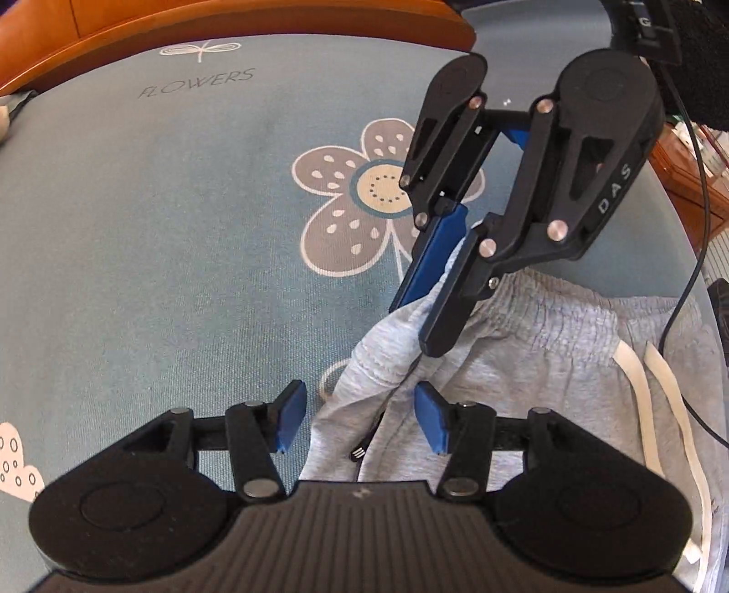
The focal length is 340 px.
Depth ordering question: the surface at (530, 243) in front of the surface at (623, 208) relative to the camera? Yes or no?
yes

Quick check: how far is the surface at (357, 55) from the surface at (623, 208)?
roughly 321 mm

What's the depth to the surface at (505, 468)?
Roughly 153 mm from the viewpoint.

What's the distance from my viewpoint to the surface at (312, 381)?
The surface at (312, 381) sits about 162 mm away.

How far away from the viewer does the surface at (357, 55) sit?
About 298 mm.

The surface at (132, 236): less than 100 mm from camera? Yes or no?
no

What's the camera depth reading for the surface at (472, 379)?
Maybe 170 mm.

